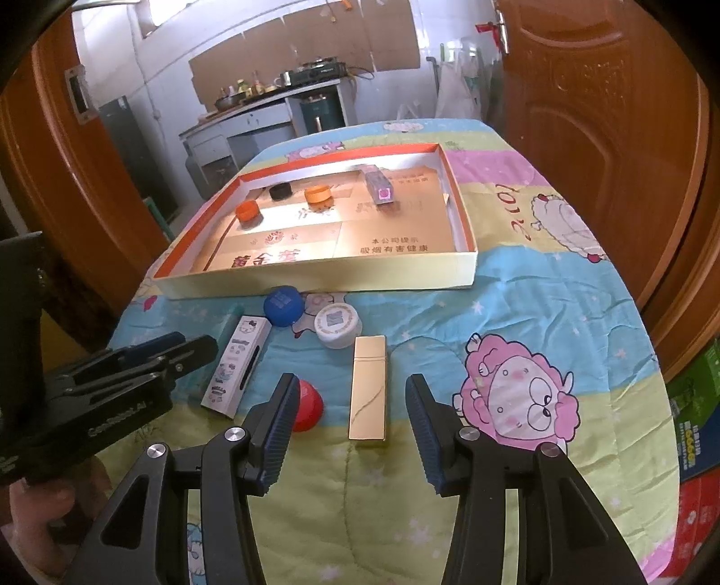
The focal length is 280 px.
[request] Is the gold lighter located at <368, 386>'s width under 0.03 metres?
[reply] yep
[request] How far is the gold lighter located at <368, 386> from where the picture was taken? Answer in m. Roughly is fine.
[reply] approx. 0.14 metres
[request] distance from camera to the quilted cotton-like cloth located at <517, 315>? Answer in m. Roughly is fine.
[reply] approx. 0.16 metres
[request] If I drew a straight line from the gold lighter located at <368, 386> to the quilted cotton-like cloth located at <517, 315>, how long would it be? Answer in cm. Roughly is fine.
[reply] approx. 11 centimetres
